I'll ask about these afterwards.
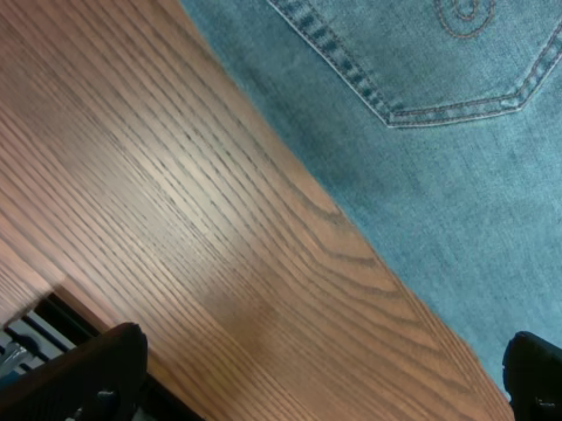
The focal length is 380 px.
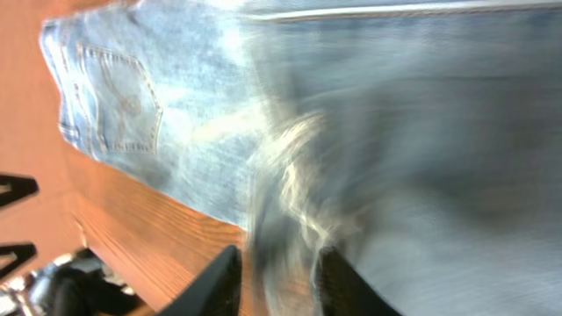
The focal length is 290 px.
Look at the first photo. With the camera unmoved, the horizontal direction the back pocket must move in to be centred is left.
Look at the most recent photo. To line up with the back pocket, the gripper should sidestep left.
